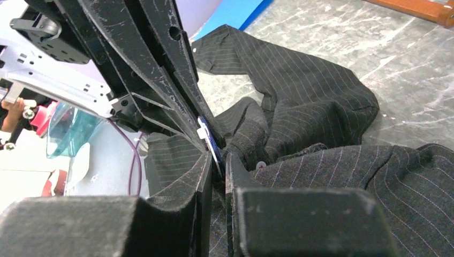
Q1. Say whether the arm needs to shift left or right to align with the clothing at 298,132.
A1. right

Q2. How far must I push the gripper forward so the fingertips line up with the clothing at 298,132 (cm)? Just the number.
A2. 8.2

